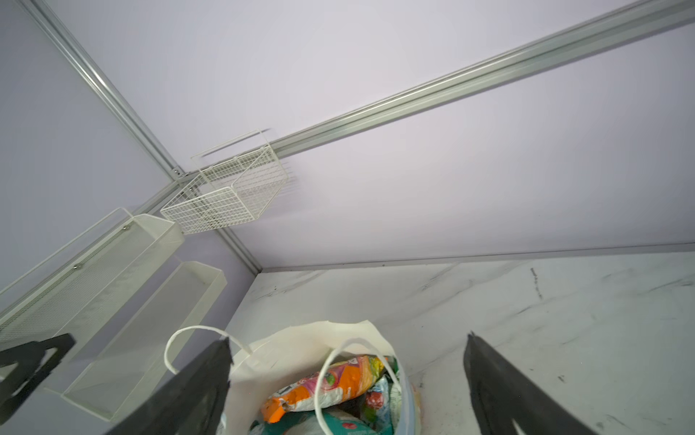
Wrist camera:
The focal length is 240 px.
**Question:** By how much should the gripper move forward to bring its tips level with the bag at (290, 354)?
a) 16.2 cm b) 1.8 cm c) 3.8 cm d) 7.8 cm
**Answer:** a)

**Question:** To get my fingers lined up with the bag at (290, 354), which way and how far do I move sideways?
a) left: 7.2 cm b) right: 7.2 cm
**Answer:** a)

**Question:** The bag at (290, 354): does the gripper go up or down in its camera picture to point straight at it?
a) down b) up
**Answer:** a)

